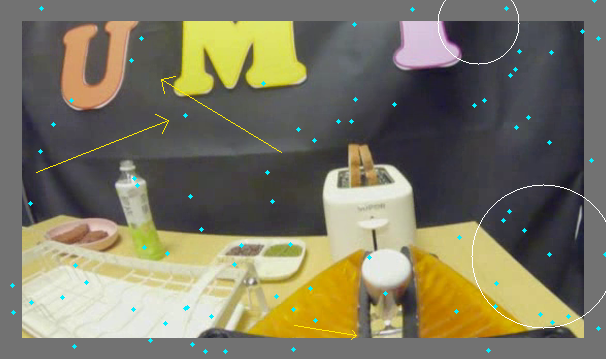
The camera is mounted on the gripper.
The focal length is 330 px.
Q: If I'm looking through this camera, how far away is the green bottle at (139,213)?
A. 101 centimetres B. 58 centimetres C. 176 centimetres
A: B
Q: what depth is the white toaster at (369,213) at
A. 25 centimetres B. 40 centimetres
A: B
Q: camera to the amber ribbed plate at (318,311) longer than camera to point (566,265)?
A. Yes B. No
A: B
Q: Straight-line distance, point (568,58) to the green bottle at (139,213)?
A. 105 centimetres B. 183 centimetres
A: A
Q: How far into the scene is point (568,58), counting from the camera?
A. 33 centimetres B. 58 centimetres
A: B
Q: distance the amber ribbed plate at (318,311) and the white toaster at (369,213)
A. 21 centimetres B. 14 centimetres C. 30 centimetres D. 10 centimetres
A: C
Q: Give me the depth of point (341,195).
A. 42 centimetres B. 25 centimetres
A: A
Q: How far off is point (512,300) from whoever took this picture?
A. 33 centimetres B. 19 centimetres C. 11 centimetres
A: A
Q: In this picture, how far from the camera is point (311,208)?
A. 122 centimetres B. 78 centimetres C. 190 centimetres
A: B
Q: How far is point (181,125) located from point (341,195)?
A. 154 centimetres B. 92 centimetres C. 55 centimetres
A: C
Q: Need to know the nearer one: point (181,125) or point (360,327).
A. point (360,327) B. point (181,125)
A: A
